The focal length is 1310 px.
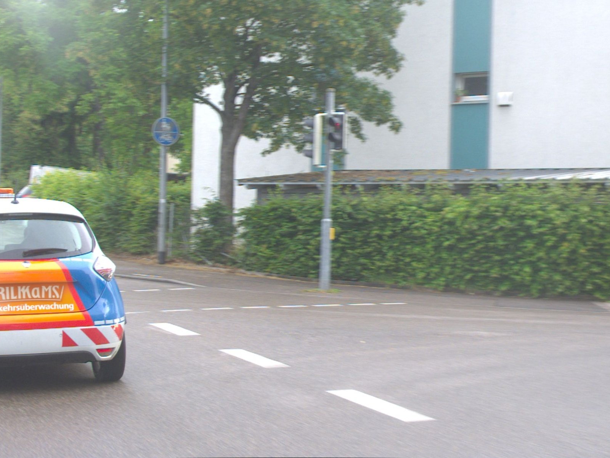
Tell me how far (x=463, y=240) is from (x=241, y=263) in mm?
5204

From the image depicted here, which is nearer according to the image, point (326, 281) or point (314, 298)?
point (314, 298)

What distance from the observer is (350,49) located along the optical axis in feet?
83.3

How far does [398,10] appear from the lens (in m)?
27.0

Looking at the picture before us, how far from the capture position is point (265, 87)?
27761mm

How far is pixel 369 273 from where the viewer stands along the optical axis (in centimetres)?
2396

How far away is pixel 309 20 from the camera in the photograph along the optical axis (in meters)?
25.0

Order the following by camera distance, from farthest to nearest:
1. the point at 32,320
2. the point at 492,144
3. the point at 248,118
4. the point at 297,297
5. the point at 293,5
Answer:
the point at 492,144 > the point at 248,118 > the point at 293,5 > the point at 297,297 > the point at 32,320

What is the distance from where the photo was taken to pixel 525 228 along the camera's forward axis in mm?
22915

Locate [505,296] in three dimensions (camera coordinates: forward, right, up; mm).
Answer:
(23020, 3516, -1182)

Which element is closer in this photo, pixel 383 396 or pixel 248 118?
pixel 383 396

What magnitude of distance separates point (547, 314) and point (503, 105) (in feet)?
35.4

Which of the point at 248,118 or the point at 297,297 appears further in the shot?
the point at 248,118

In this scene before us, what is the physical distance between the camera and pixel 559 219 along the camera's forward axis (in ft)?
74.9

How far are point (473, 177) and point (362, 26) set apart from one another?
4.19 m

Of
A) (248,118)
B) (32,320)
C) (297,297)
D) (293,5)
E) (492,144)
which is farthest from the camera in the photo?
(492,144)

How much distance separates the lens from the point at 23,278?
32.2 ft

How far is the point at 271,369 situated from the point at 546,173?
16.1 meters

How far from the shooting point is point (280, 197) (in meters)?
28.4

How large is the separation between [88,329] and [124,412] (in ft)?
2.26

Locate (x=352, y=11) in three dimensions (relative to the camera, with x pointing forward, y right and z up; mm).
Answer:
(24871, 904, 4114)

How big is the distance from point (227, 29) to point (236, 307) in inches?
274

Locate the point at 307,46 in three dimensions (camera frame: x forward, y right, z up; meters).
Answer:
(29.43, 0.06, 4.08)
